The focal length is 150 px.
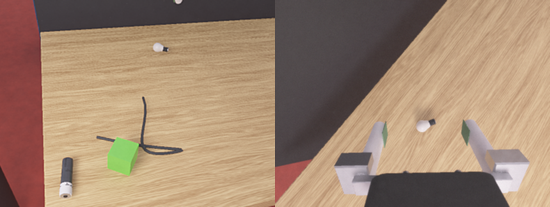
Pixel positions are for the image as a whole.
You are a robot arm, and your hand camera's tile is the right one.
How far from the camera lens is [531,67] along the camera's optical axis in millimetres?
354

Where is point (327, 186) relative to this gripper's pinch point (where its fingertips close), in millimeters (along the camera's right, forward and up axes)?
(-182, 133, -139)

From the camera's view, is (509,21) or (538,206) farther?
(509,21)

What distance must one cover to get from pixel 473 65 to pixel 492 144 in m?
0.18

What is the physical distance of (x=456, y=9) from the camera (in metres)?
0.39

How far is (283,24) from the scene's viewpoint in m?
0.22

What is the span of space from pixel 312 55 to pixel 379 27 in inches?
7.52

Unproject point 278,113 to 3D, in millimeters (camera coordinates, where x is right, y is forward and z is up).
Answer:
(-270, 303, -20)

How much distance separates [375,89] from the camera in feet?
1.13

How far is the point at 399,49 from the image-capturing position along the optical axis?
58.9cm

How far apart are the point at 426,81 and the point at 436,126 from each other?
0.342ft

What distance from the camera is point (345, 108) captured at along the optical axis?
1.694 feet

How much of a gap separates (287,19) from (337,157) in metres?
0.25

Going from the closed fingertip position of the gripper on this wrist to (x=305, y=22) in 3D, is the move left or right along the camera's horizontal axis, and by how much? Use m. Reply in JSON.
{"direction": "left", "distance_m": 0.184}

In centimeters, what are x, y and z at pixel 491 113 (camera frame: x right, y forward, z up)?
(17.3, 33.0, -2.2)

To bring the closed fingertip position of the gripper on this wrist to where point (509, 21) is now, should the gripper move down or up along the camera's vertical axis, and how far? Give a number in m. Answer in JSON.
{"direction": "up", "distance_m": 0.234}

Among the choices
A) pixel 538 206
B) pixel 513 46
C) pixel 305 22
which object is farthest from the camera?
pixel 513 46

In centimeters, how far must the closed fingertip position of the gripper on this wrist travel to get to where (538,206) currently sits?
31.1

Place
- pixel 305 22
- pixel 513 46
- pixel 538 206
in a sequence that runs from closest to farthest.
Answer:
pixel 305 22 < pixel 538 206 < pixel 513 46

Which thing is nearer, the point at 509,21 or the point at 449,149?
the point at 449,149

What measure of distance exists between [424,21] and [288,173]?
1448 mm

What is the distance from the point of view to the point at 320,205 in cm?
29.4

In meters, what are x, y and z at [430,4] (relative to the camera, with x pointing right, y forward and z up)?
(0.069, 0.574, 0.376)

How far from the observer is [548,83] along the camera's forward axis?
13.57 inches

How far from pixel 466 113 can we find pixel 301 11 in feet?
1.13

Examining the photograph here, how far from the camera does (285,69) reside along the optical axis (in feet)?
0.85
